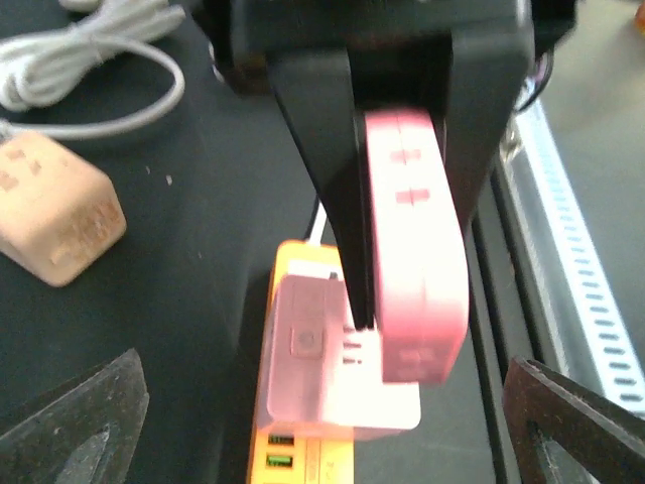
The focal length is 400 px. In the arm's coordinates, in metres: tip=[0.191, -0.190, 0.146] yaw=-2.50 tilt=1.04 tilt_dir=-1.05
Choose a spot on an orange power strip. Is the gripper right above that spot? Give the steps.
Orange power strip: at (280, 459)
Where the gripper would land: (297, 418)
Gap right in the image ≈ 0.000 m
Gap up in the image ≈ -0.009 m
Image right, in the arm's axes = (cos(yaw), sin(yaw)) = (cos(-2.50), sin(-2.50)) = (-0.801, -0.598)
Image up, in the arm's axes = (-sin(yaw), cos(yaw)) = (0.598, -0.801)
Move = gap right × image right + gap up × image up = 0.000 × (-0.801, -0.598) + (-0.009) × (0.598, -0.801) = (-0.005, 0.007) m
Target = tip + move = (0.191, -0.190) + (-0.005, 0.007) = (0.186, -0.183) m
Length of the move = √((-0.005)² + 0.007²) = 0.009 m
Lined up (within 0.02 m)? 0.009 < 0.02, so yes
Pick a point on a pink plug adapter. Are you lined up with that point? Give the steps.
Pink plug adapter: at (419, 254)
Where the gripper would land: (297, 418)
Gap right in the image ≈ 0.011 m
Gap up in the image ≈ 0.017 m
Image right, in the arm's axes = (cos(yaw), sin(yaw)) = (cos(-2.50), sin(-2.50)) = (-0.801, -0.598)
Image up, in the arm's axes = (-sin(yaw), cos(yaw)) = (0.598, -0.801)
Move = gap right × image right + gap up × image up = 0.011 × (-0.801, -0.598) + 0.017 × (0.598, -0.801) = (0.001, -0.020) m
Target = tip + move = (0.191, -0.190) + (0.001, -0.020) = (0.192, -0.210) m
Length of the move = √(0.001² + (-0.020)²) = 0.02002 m
Lined up (within 0.02 m)? 0.02002 ≥ 0.02, so no
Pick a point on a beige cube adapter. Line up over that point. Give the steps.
Beige cube adapter: at (61, 214)
Where the gripper would land: (297, 418)
Gap right in the image ≈ -0.122 m
Gap up in the image ≈ 0.096 m
Image right, in the arm's axes = (cos(yaw), sin(yaw)) = (cos(-2.50), sin(-2.50)) = (-0.801, -0.598)
Image up, in the arm's axes = (-sin(yaw), cos(yaw)) = (0.598, -0.801)
Move = gap right × image right + gap up × image up = -0.122 × (-0.801, -0.598) + 0.096 × (0.598, -0.801) = (0.155, -0.004) m
Target = tip + move = (0.191, -0.190) + (0.155, -0.004) = (0.346, -0.194) m
Length of the move = √(0.155² + (-0.004)²) = 0.155 m
Already lined up (within 0.02 m)? 0.155 ≥ 0.02, so no
